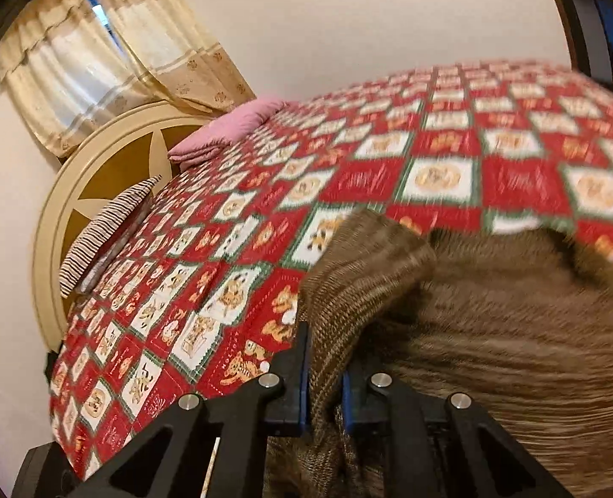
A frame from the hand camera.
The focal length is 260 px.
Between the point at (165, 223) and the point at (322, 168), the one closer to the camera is the point at (322, 168).
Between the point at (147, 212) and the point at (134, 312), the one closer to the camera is the point at (134, 312).
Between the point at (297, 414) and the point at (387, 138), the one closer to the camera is the point at (297, 414).
